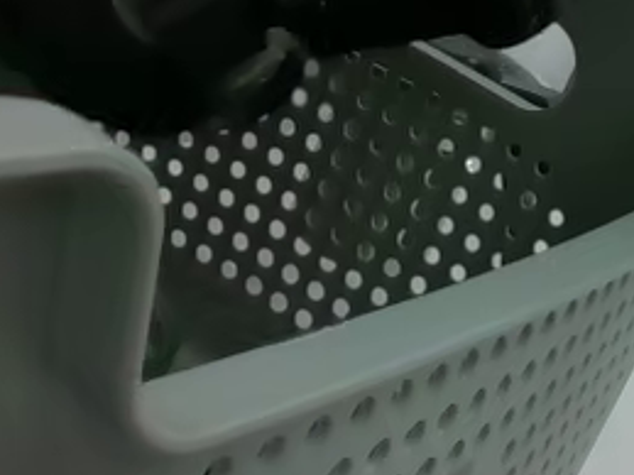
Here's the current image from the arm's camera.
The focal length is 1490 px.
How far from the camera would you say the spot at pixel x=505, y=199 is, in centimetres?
41 cm, roughly.
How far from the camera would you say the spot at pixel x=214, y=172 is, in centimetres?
46 cm, roughly.
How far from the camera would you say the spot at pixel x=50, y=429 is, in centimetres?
15 cm, roughly.
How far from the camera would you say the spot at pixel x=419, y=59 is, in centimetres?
43 cm, roughly.
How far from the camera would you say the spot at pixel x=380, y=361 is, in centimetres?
19 cm, roughly.
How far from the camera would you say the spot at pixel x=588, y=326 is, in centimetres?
29 cm, roughly.
